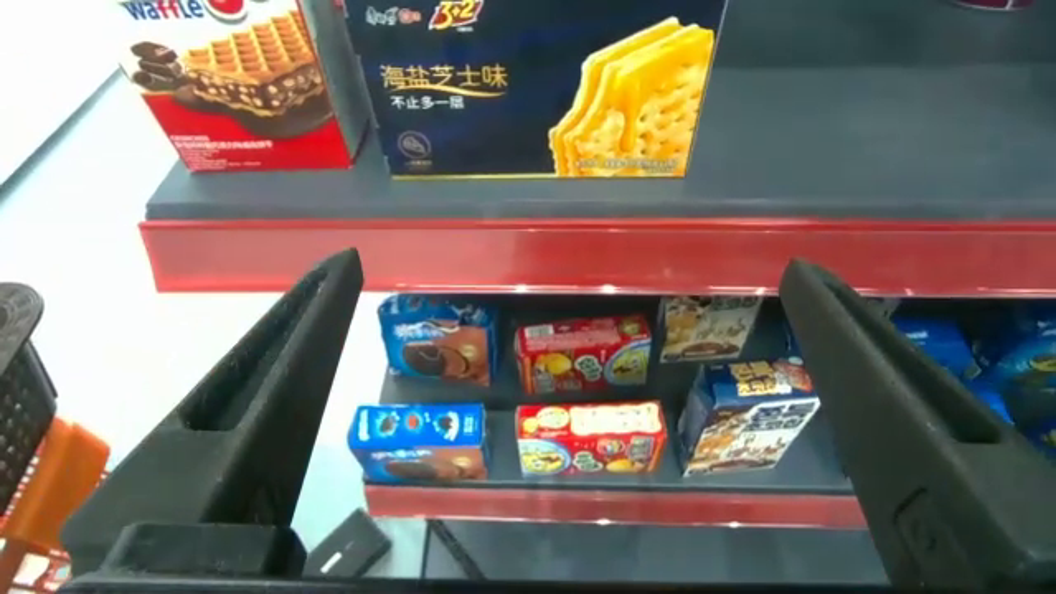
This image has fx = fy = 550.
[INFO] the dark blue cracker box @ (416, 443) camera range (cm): 55.3
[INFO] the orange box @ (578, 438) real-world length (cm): 15.1
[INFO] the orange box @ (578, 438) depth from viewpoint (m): 0.560
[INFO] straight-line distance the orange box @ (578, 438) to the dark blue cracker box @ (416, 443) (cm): 16.5
